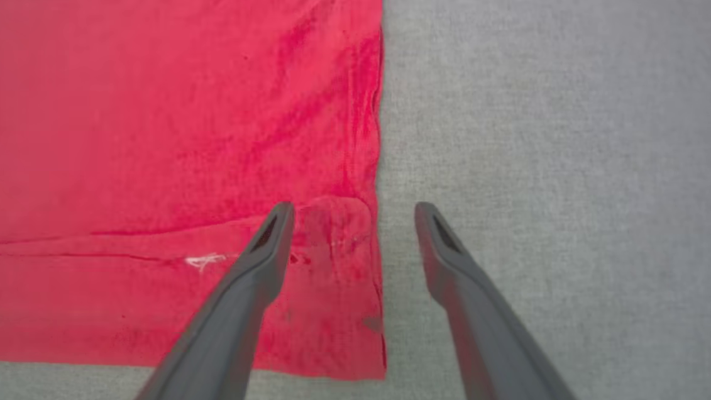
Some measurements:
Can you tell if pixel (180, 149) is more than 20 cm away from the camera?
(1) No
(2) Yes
1

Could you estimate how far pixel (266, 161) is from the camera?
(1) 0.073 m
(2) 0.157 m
2

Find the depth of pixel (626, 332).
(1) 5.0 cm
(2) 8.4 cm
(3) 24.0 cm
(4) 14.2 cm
4

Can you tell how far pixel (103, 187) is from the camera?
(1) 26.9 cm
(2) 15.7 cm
2

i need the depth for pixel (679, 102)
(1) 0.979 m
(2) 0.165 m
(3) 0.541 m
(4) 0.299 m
2

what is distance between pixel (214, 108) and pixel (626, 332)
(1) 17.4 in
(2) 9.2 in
2

